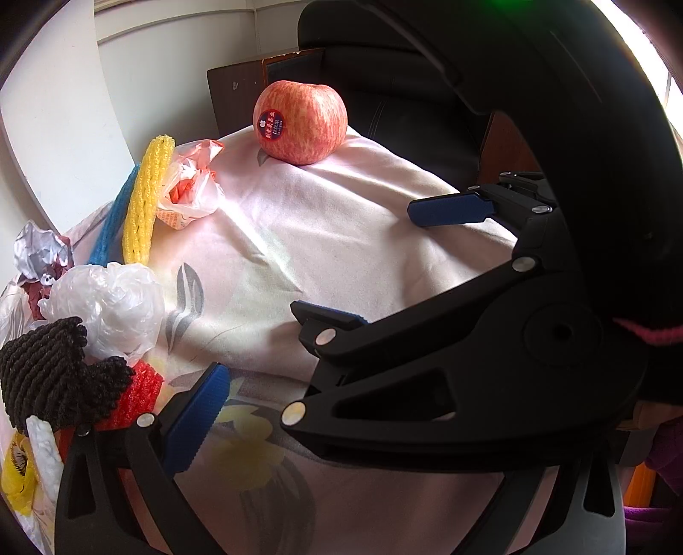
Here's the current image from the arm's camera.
[request] I'm trying to figure out if the surface at [398, 152] or the surface at [220, 162] is closer to the camera. Which? Return JSON.
[reply] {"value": "surface at [220, 162]"}
[request] Does the camera see the surface at [302, 418] at a greater distance than the surface at [183, 165]? Return JSON.
[reply] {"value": false}
[request] Which is nearer to us in this shot, the surface at [390, 90] or the surface at [207, 203]? Return JSON.
[reply] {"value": "surface at [207, 203]"}
[request] Need depth of the surface at [179, 201] from the camera. Report lengths in inches. Return JSON.
[reply] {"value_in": 5.6}
